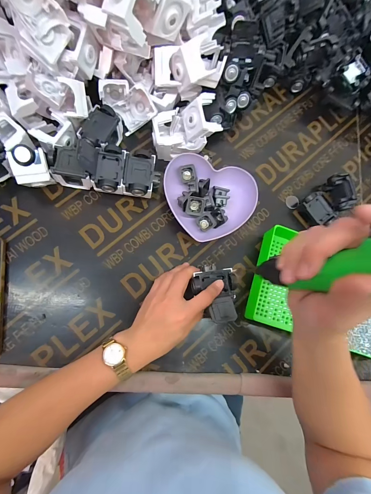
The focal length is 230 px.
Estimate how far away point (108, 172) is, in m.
0.327
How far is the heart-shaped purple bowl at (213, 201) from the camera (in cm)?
36.7
